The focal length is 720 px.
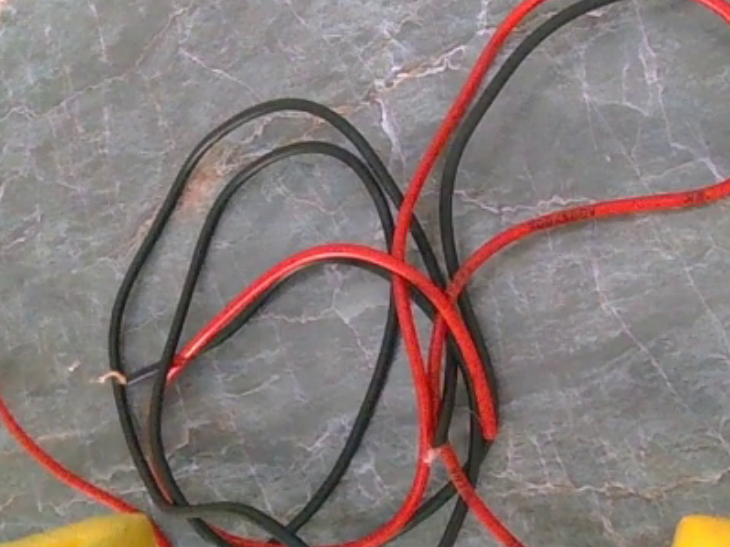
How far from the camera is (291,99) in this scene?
210 mm

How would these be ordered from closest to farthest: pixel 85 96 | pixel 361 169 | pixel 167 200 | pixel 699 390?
pixel 699 390 < pixel 361 169 < pixel 167 200 < pixel 85 96

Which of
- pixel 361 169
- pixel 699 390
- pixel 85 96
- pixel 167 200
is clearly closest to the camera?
pixel 699 390

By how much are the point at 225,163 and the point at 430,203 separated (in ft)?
0.218

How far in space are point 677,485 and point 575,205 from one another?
71 mm

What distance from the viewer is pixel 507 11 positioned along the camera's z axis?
0.618 feet

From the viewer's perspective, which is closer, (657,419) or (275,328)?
(657,419)

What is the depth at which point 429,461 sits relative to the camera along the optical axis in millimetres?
177

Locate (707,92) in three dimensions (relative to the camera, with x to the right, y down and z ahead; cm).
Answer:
(8.2, -4.4, 16.7)

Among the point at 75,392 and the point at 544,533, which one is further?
the point at 75,392

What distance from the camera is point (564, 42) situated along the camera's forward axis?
182mm

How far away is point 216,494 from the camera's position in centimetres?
20.6

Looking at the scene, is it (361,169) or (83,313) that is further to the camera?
(83,313)

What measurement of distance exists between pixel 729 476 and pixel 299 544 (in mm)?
102

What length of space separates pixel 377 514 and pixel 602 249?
0.089 metres

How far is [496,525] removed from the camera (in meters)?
0.166

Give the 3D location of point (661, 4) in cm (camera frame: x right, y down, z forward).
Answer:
(7.4, -6.7, 17.3)

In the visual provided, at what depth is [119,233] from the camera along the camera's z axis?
23.0 centimetres

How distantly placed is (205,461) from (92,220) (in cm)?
8.7

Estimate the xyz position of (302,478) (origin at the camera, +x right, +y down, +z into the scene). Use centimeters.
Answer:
(-1.7, 5.6, 19.6)

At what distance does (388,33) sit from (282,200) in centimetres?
5.6

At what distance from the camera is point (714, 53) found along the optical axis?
0.548 ft

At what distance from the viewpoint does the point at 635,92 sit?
0.173 m
